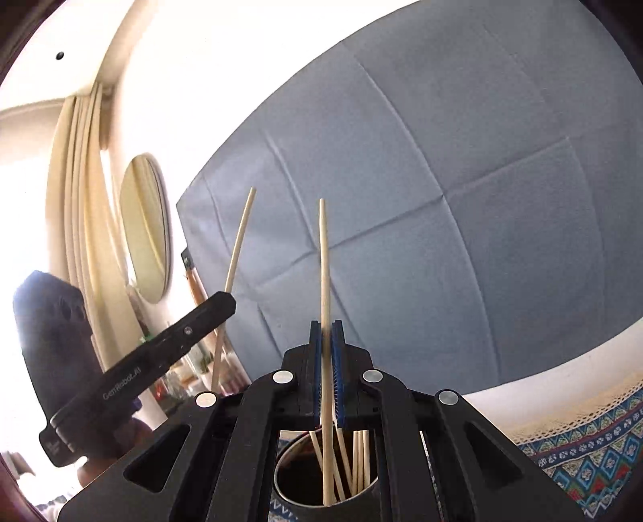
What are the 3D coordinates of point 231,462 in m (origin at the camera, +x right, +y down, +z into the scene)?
(-0.022, 0.048, 0.043)

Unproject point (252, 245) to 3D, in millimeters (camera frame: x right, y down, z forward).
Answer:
(-133, -43, 468)

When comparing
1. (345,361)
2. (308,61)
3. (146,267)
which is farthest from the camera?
(146,267)

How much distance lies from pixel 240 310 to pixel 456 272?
45.1 cm

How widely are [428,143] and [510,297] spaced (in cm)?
23.1

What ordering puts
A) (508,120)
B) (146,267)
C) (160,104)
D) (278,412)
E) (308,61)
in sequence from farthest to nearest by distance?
(146,267), (160,104), (308,61), (508,120), (278,412)

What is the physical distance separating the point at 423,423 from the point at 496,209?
284 millimetres

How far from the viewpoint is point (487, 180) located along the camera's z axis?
9.53 inches

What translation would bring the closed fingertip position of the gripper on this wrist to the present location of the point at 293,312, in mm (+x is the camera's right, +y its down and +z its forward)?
(-53, 48, 324)

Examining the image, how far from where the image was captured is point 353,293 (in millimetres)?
378

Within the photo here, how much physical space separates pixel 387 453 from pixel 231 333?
60.8cm

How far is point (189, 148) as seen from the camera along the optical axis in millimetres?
522

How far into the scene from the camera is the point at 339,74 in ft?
0.975

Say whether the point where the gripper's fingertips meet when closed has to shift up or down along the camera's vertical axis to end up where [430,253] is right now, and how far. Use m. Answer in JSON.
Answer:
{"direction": "up", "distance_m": 0.055}

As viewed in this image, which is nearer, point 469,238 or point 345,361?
point 345,361

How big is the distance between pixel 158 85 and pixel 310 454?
1.080 meters

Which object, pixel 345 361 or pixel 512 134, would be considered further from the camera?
pixel 512 134

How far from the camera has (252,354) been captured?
1.848 feet

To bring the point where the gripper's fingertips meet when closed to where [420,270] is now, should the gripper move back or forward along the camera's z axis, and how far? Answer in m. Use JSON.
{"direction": "forward", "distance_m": 0.187}

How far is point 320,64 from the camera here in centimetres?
30.6

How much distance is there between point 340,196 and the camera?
13.84 inches

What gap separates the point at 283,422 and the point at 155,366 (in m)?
0.076

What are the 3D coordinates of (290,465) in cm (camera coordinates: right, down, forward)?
(-2.7, 17.8, 16.8)

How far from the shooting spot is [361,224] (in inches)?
13.60

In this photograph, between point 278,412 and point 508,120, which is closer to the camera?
point 278,412

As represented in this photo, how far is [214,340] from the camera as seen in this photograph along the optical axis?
60.8 centimetres

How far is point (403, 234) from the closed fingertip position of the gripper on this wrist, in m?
0.232
